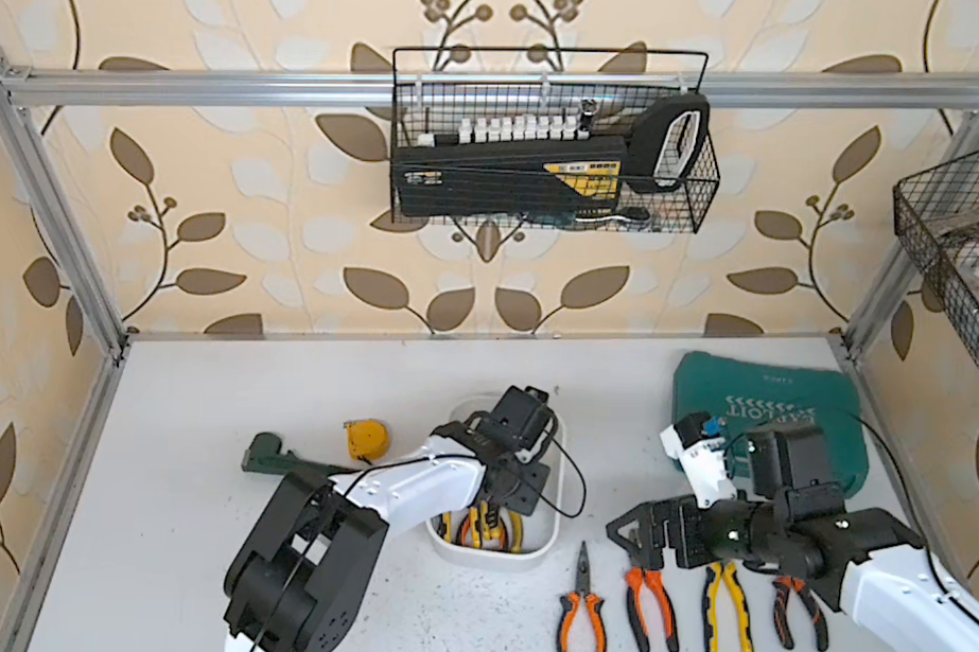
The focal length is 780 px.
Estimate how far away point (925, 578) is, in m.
0.55
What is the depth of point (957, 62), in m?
0.93
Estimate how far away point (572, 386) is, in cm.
116.9
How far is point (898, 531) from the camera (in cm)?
60.3
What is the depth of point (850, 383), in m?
1.20
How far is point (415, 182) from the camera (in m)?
0.85
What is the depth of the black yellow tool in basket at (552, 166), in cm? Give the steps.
Real span ~ 11.2 cm
Edges: (547, 114), (558, 218)
Span in pixels = sqrt((558 - 547)**2 + (218 - 114)**2) = 105 px
Distance from the camera = focal length * real span / span in pixels = 780 * 11.2 / 105 = 83.2 cm
